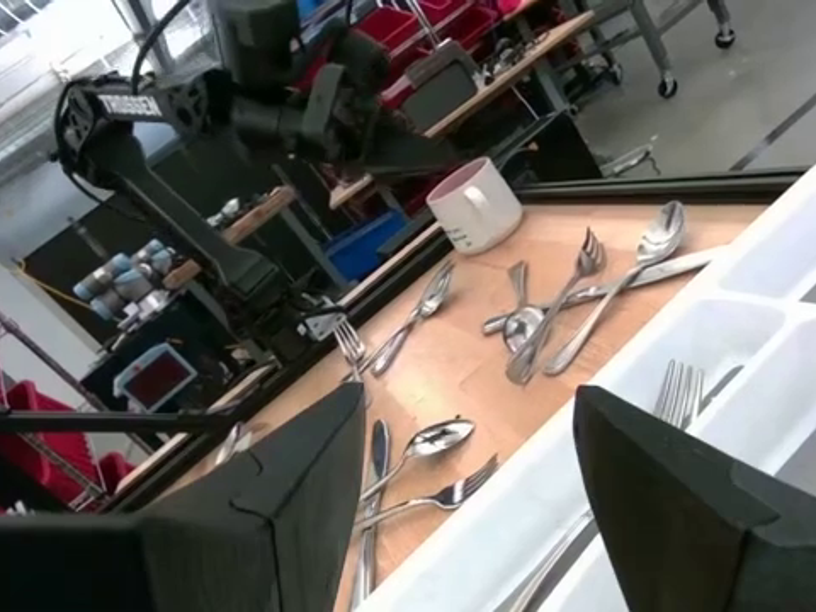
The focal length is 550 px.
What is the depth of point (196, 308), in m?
2.835
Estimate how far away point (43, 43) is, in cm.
390.5
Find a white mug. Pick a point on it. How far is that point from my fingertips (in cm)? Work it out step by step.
Where the fingertips would meet: at (472, 404), depth: about 10.9 cm
White mug: at (473, 208), depth: about 65.7 cm
Forward = object depth - fingertip depth = 65.7 - 10.9 = 54.8 cm
Right of the fingertips: about 5.4 cm
Down from the fingertips: about -14.1 cm
Straight-line distance = sqrt(forward^2 + right^2 + down^2) = sqrt(54.8^2 + 5.4^2 + (-14.1)^2) = 56.8 cm
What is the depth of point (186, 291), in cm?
282.3
